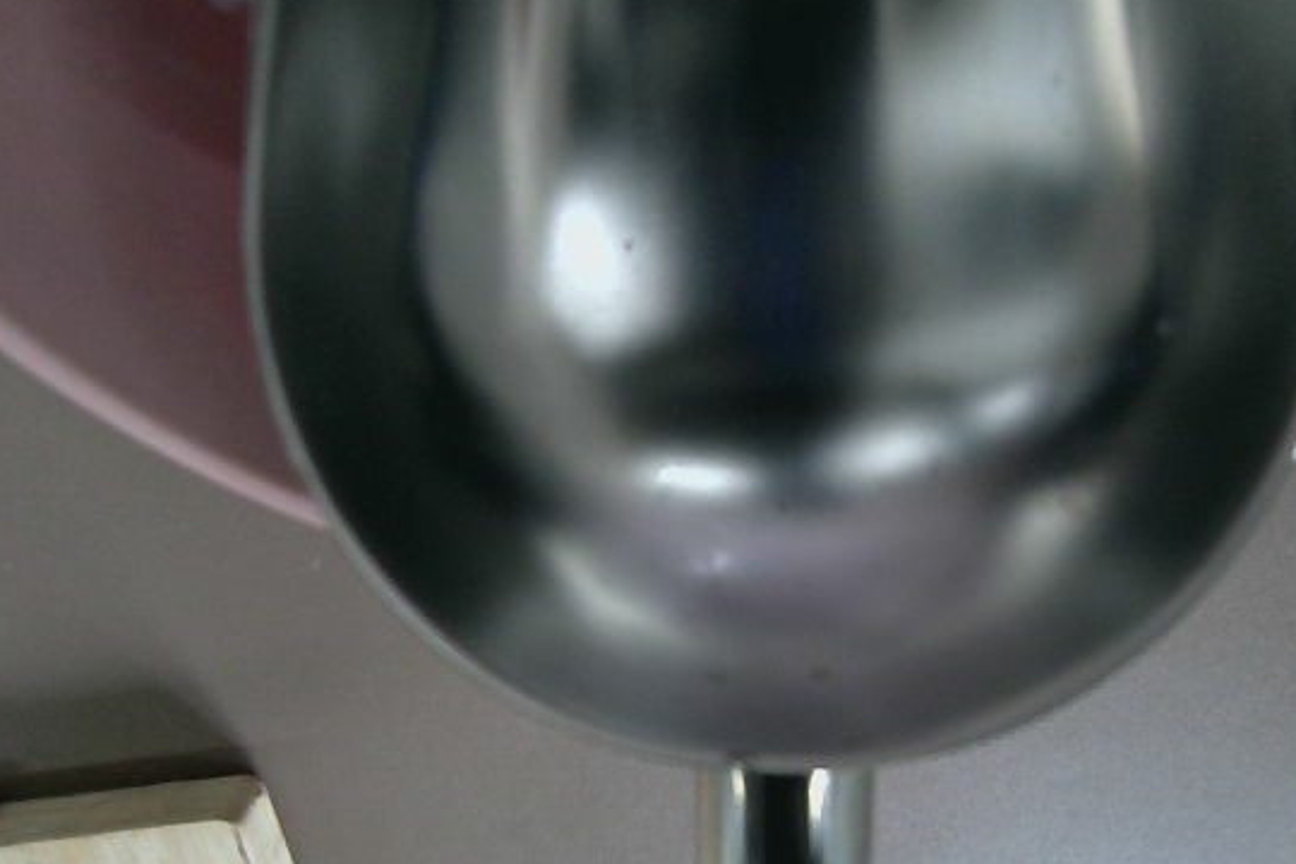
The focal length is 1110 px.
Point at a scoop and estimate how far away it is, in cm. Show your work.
Pixel: (795, 346)
Opposite edges: (339, 520), (1244, 520)
Size in pixels = 1244 - 339 = 905 px
Real size ≈ 9.7 cm
Distance from the camera = focal length · real size / size in pixels = 1110 · 9.7 / 905 = 11.9 cm
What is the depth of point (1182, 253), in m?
0.112
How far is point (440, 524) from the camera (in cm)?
11.4
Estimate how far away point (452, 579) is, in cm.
11.5
